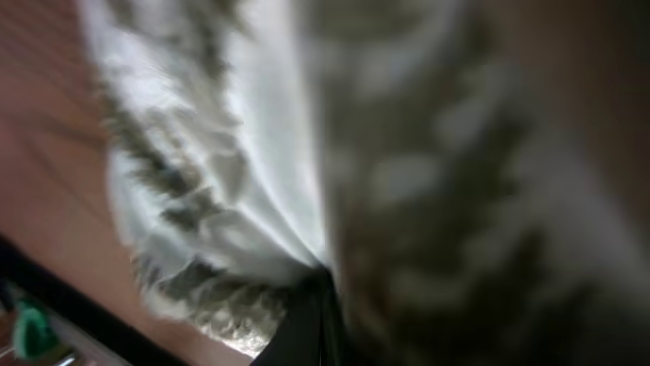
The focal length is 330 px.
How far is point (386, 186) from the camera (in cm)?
8.7
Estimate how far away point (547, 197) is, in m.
0.077
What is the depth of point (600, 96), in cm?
6.5
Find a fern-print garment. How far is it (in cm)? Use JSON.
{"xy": [337, 143], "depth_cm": 8.8}
